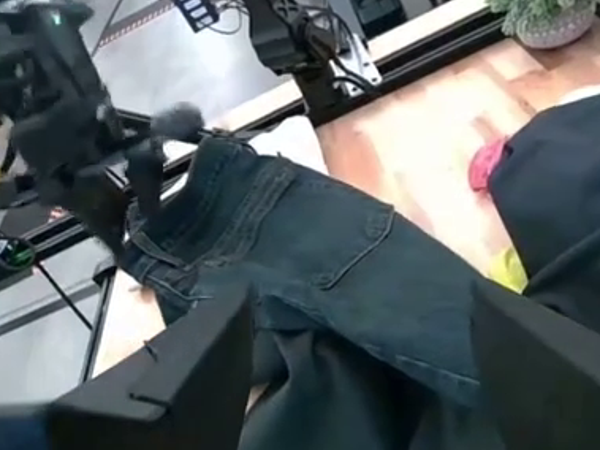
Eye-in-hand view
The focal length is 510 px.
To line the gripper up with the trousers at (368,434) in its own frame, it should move 1 inch right and 8 inches down.
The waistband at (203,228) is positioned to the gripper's left.
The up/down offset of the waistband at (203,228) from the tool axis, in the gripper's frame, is 5 inches down.
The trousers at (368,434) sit 11 inches from the gripper's fingertips.
